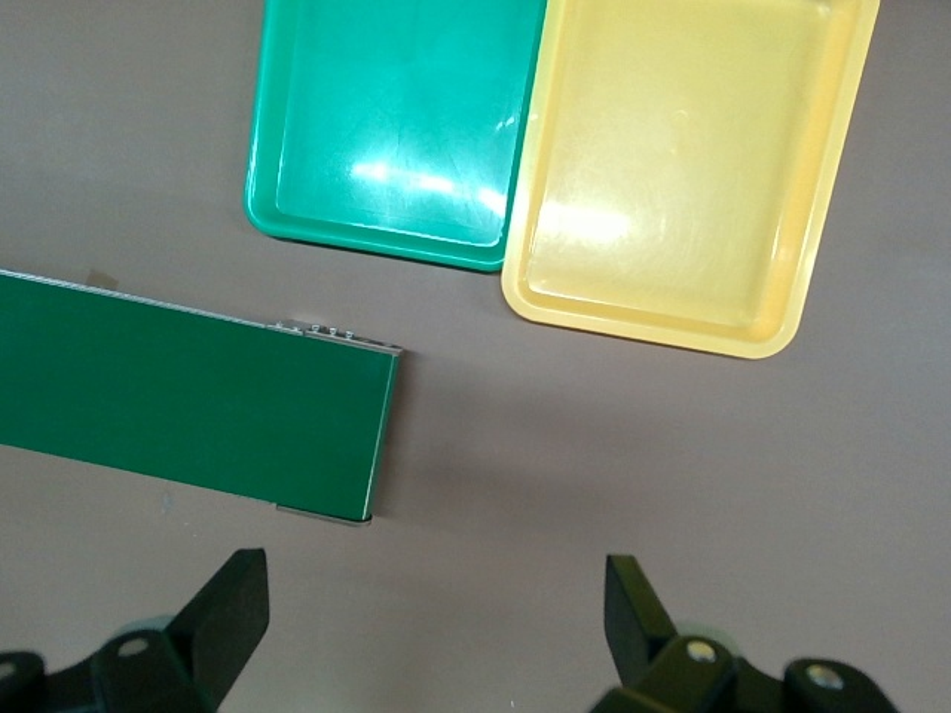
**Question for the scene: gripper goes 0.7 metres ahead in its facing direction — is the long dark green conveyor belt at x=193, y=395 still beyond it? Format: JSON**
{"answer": false}

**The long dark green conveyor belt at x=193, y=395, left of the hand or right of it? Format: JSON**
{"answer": "left"}

